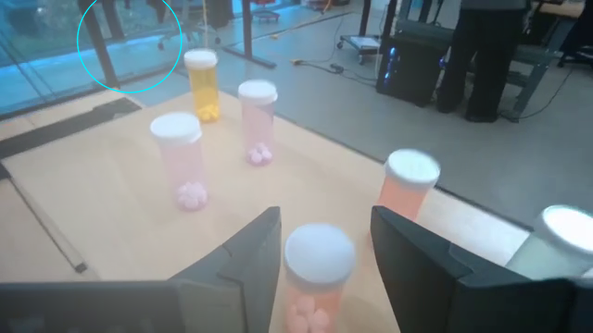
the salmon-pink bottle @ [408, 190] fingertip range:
5.5 cm.
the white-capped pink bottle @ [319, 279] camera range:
10.0 cm.
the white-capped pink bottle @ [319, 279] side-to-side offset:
Left: 0.5 cm.
